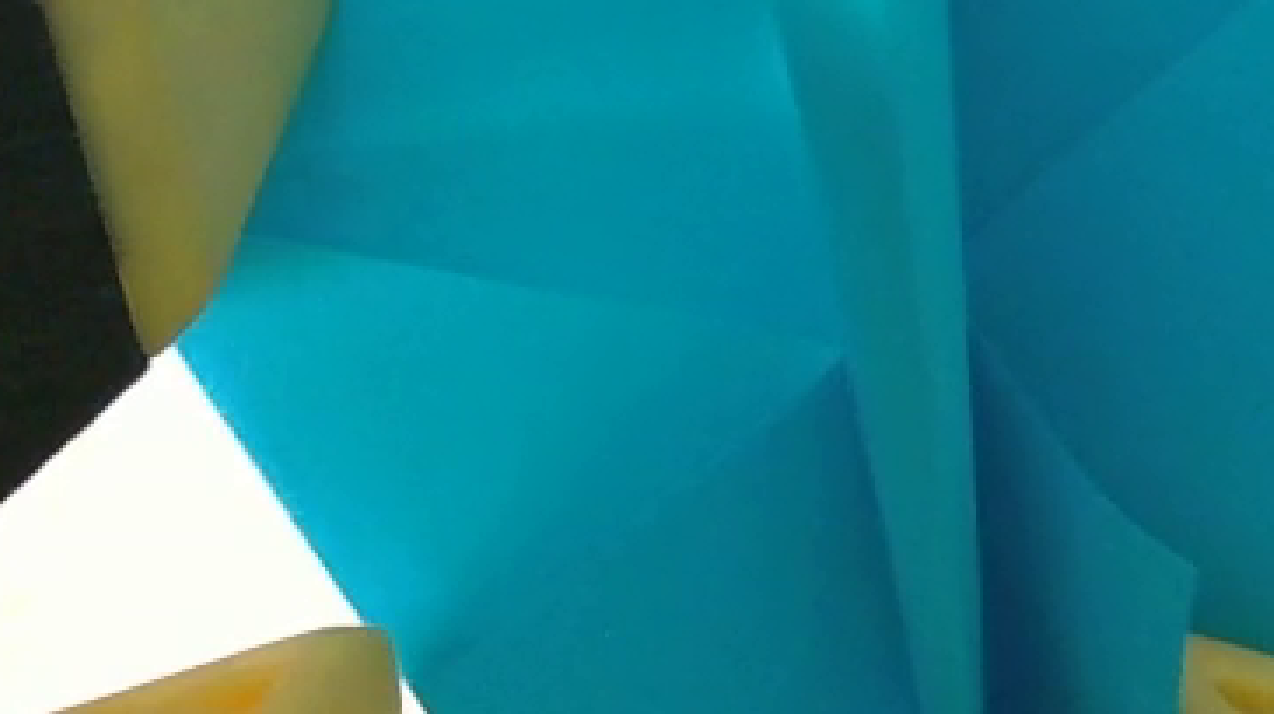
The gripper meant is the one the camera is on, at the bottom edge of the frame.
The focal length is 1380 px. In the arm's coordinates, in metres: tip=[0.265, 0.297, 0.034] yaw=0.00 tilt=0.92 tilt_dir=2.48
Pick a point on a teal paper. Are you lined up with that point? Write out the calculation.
Teal paper: at (999, 229)
Spot straight below the gripper: (764, 691)
Error right in the picture ≈ 0.009 m
Error up in the picture ≈ 0.031 m
Picture right, in the arm's axes = (cos(yaw), sin(yaw)) = (cos(0.00), sin(0.00)) = (1.000, 0.000)
Picture up, in the arm's axes = (-sin(yaw), cos(yaw)) = (0.000, 1.000)
Move = error right * picture right + error up * picture up = 0.009 * (1.000, 0.000) + 0.031 * (0.000, 1.000) = (0.009, 0.031) m
New position = tip + move = (0.265, 0.297) + (0.009, 0.031) = (0.274, 0.328) m
Length of the move = sqrt(0.009^2 + 0.031^2) = 0.032 m
Lined up (within 0.02 m)? 0.032 >= 0.02, so no
